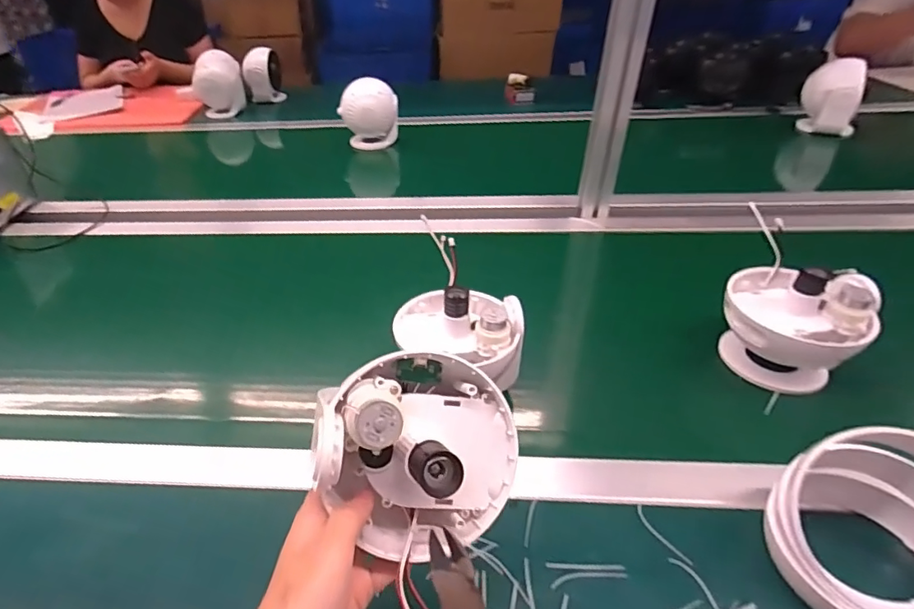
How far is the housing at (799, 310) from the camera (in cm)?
49.5
